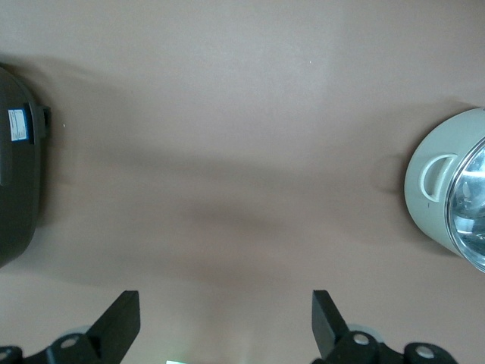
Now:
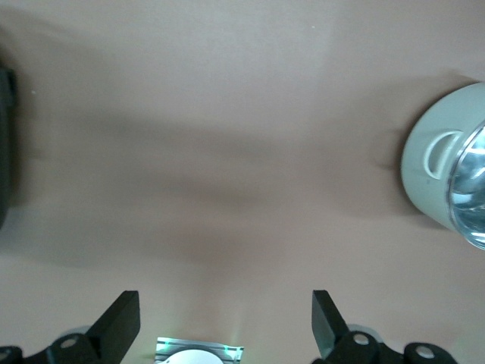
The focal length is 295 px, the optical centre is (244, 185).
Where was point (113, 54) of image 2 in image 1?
[131, 91]
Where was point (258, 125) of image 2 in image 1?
[262, 152]
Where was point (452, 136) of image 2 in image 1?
[448, 159]
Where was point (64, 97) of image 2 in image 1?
[89, 129]
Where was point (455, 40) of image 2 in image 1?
[450, 69]
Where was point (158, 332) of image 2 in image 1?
[166, 355]
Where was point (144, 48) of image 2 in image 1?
[158, 85]
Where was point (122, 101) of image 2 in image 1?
[138, 132]
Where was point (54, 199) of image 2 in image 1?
[75, 220]
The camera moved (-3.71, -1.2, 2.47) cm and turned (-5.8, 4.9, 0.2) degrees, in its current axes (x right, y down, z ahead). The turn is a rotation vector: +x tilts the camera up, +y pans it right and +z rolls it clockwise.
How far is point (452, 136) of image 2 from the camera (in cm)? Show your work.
Match in image 1: (448, 159)
Lens distortion: small
With the camera's turn undone = (448, 159) rotated by (5.8, -4.9, -0.2) degrees = (415, 130)
Shift in x = 415 − 452 = -37 px
Pixels from centre = 415 − 244 = 171 px
Depth = (focal length × move right − pixels from centre × move ahead) / shift = (295 × (-3.71) − 171 × 2.47) / (-37) = (-1094.45 − 422.37) / (-37) = -1516.82 / (-37) = 41.0 cm
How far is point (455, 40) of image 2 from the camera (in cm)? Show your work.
Match in image 1: (450, 69)
Lens distortion: small
With the camera's turn undone = (450, 69) rotated by (5.8, -4.9, -0.2) degrees = (422, 40)
Shift in x = 422 − 455 = -33 px
Pixels from centre = 422 − 244 = 178 px
Depth = (focal length × move right − pixels from centre × move ahead) / shift = (295 × (-3.71) − 178 × 2.47) / (-33) = (-1094.45 − 439.66) / (-33) = -1534.11 / (-33) = 46.5 cm
